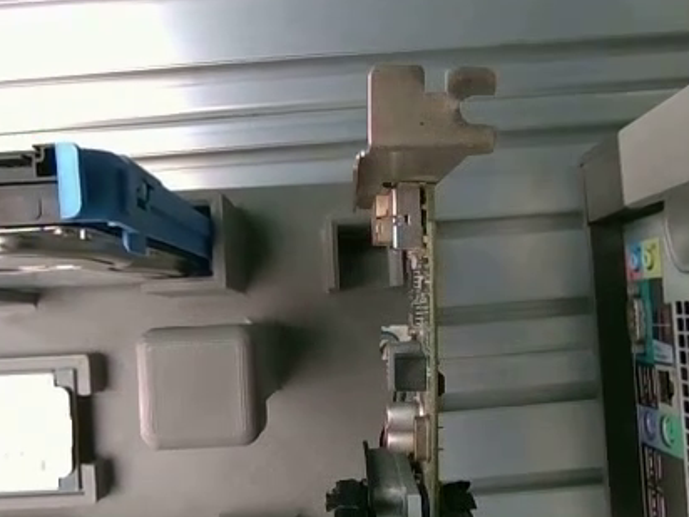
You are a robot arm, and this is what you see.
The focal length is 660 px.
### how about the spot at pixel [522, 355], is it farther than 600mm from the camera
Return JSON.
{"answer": false}

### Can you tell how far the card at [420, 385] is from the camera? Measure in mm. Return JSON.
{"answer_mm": 152}

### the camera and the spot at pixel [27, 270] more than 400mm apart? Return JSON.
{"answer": false}

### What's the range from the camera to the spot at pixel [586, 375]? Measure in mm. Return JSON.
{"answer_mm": 297}

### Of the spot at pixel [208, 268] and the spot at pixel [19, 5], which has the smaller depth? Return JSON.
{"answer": "spot at pixel [208, 268]"}

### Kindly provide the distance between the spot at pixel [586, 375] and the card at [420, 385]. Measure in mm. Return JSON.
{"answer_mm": 174}

